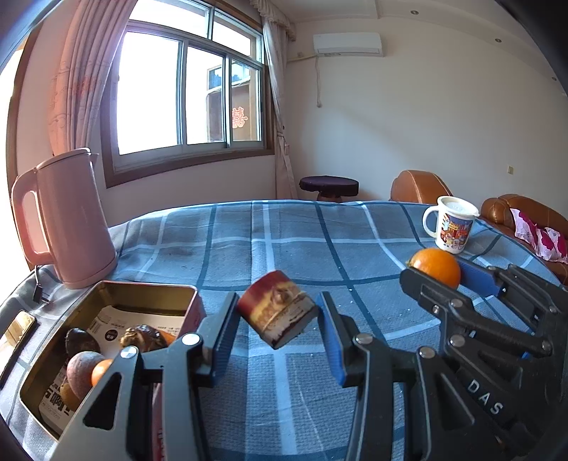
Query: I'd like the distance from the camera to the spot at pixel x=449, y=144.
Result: 1.64 metres
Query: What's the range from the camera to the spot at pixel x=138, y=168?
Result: 0.96 metres
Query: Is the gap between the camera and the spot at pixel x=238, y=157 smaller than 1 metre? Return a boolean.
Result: false
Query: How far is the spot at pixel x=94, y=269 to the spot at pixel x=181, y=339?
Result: 0.34 metres
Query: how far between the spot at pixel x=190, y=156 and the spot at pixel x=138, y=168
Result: 0.43 metres
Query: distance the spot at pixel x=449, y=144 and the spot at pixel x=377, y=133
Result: 0.87 metres
